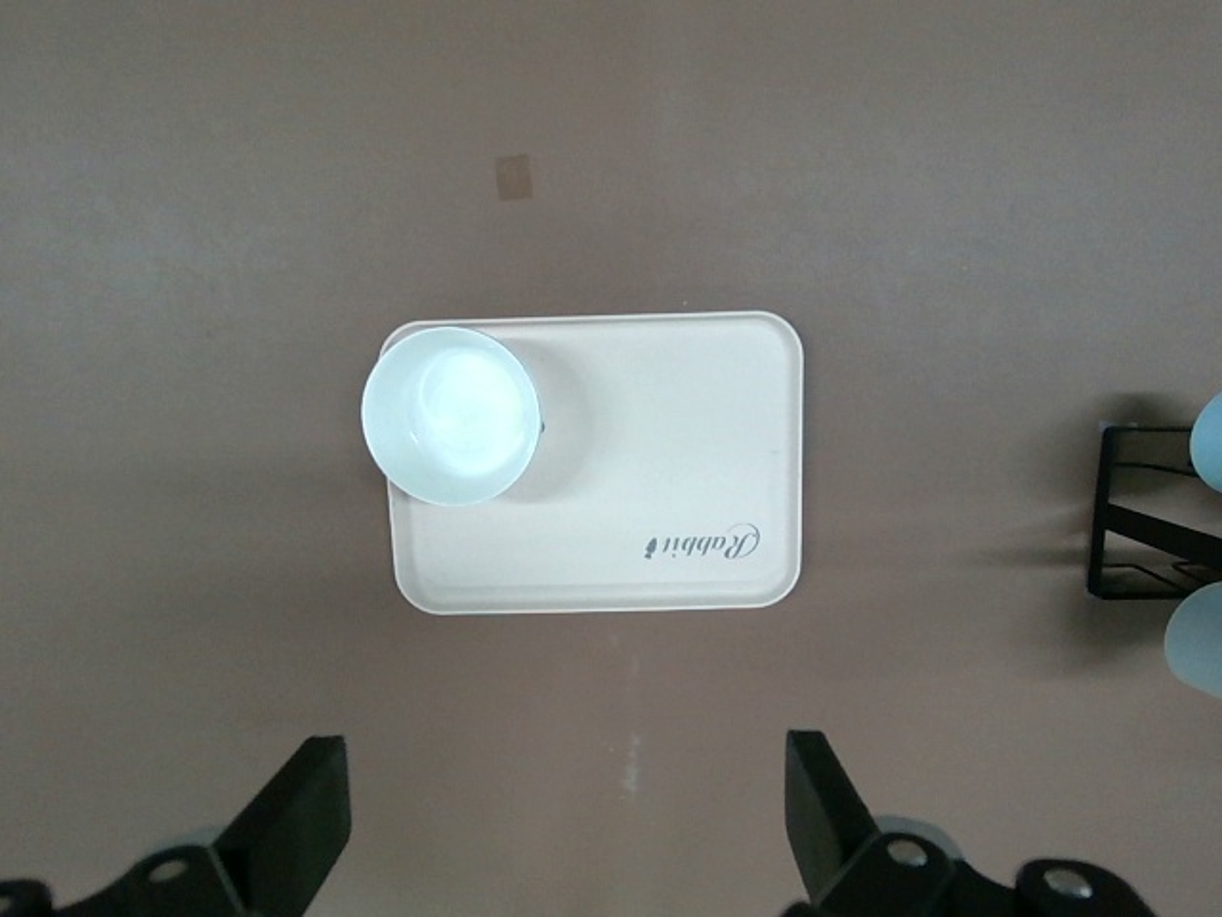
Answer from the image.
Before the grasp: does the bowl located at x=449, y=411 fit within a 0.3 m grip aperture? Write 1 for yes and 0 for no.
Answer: 1
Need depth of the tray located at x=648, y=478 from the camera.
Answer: Looks like 55.4 cm.
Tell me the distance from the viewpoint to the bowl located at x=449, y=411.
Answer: I'd say 53.1 cm.
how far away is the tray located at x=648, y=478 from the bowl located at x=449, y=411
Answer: Best guess: 15.3 cm.
